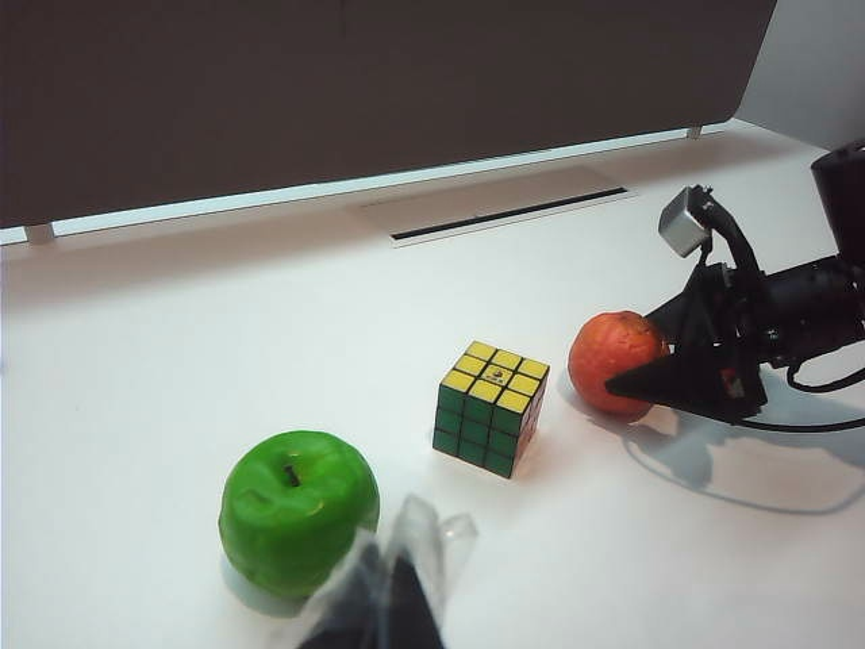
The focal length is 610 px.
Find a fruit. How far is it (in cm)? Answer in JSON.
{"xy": [299, 494], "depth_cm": 29.2}
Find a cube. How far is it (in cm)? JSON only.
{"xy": [491, 392], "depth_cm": 38.3}
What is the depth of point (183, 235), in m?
0.632
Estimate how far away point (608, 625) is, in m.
0.326
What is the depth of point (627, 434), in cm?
44.8
